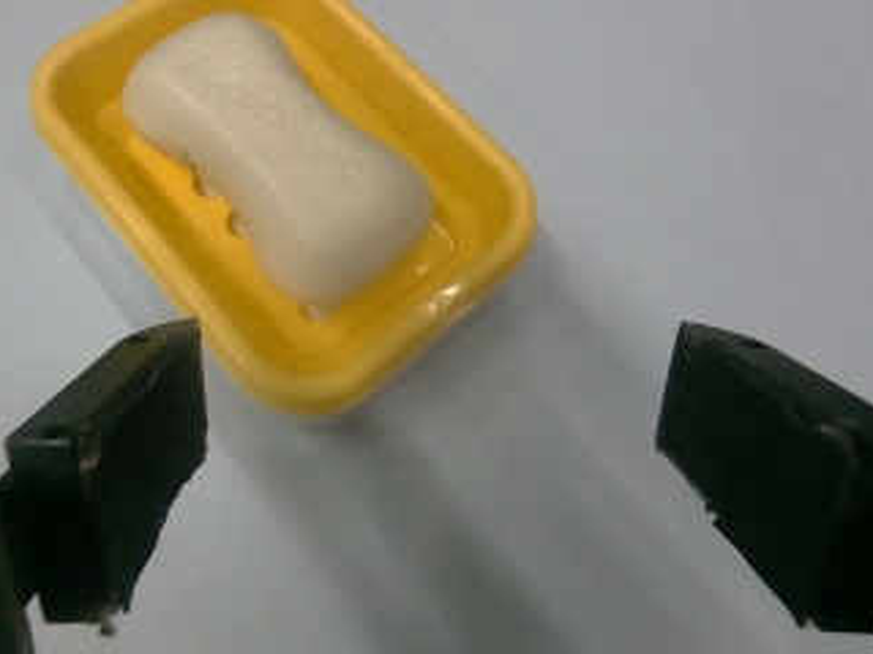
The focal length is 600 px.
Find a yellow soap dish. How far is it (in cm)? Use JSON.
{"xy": [255, 341], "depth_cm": 14.7}
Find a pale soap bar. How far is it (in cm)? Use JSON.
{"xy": [331, 200], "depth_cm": 14.8}
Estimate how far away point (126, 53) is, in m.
0.172
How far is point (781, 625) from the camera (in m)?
0.163
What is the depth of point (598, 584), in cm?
16.3
